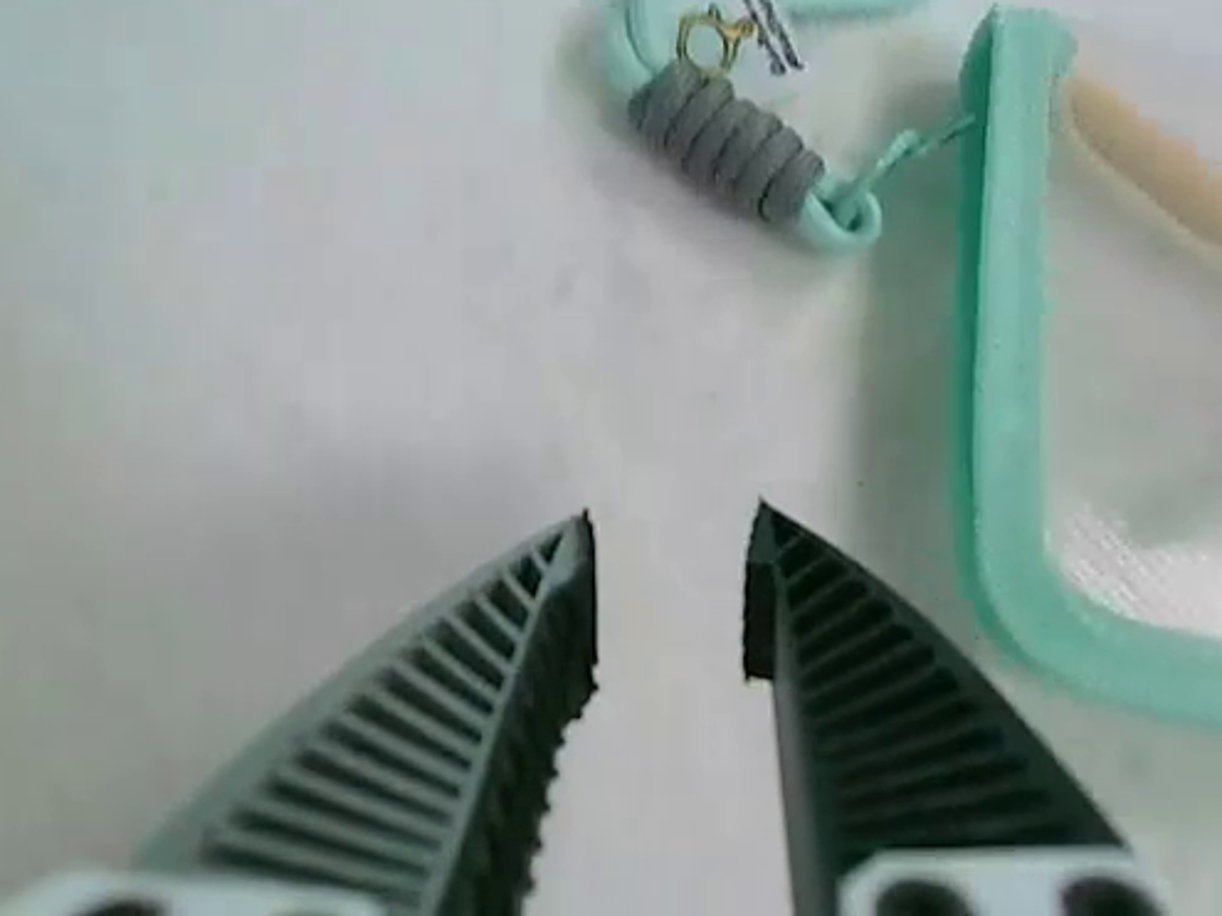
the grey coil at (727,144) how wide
roughly 20 millimeters
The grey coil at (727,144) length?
roughly 41 millimeters
